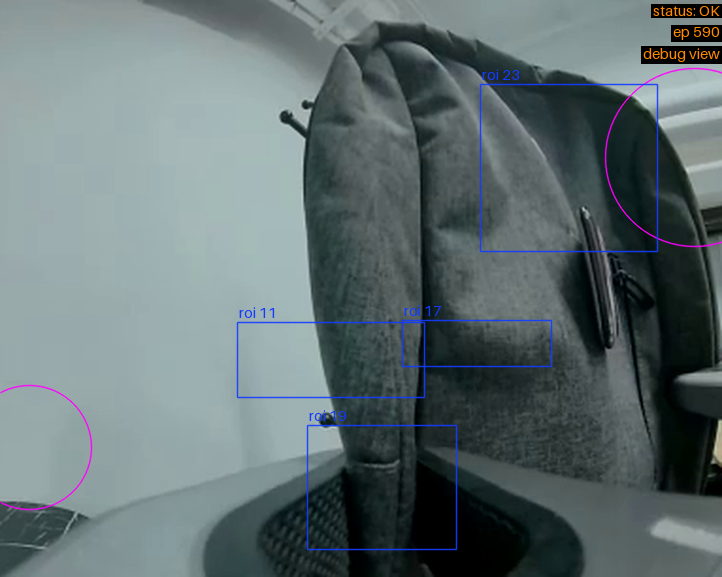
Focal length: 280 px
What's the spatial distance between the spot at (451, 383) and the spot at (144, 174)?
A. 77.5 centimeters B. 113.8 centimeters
B.
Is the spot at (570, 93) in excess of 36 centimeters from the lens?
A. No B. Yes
A.
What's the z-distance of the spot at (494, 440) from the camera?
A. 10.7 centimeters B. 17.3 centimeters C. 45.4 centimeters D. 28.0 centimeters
A.
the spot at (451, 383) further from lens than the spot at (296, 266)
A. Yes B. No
B.
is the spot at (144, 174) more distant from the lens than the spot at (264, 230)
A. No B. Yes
A.
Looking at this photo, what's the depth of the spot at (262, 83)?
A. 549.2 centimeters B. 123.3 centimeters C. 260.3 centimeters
B.
